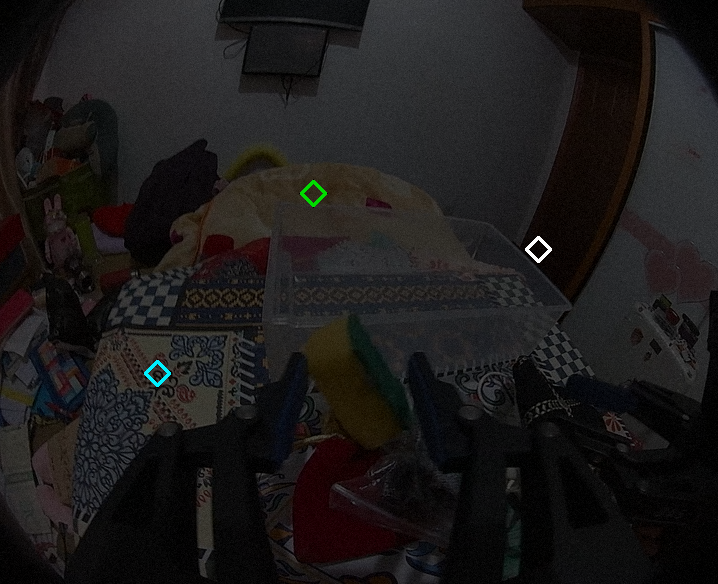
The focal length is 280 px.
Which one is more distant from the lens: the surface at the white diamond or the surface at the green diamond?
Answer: surface at the white diamond
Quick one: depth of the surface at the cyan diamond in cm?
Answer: 16.6
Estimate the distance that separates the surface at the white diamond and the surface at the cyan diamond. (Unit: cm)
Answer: 251.7
